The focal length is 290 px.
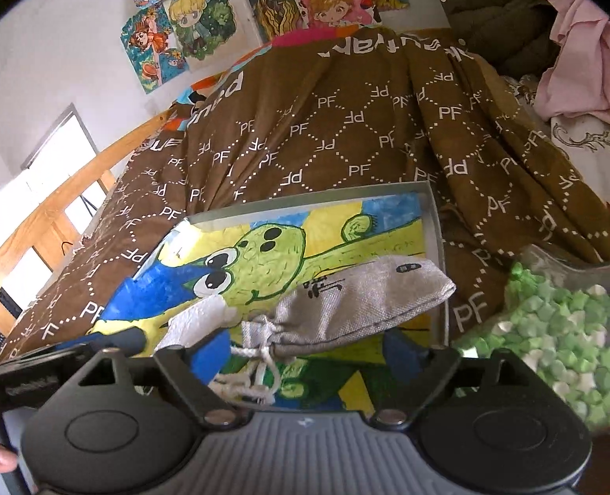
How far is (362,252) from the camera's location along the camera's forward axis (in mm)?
288

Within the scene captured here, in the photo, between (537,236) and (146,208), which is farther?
(146,208)

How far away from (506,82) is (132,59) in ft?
4.364

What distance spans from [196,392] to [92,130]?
1660 millimetres

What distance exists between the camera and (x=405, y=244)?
0.276m

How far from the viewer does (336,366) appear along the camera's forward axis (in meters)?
0.192

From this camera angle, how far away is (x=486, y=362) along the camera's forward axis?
73mm

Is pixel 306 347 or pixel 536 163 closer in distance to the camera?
pixel 306 347

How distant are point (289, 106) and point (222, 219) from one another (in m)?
0.245

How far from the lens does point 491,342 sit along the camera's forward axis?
13.7 cm

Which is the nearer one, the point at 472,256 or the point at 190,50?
the point at 472,256

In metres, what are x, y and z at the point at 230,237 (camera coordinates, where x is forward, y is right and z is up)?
(0.399, -0.103, 0.014)

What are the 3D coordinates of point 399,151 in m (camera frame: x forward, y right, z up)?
(0.407, 0.142, 0.146)

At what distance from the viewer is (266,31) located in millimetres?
817

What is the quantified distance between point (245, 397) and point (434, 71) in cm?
52.3

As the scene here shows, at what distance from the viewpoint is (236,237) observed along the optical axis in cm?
39.4

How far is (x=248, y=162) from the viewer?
469 mm
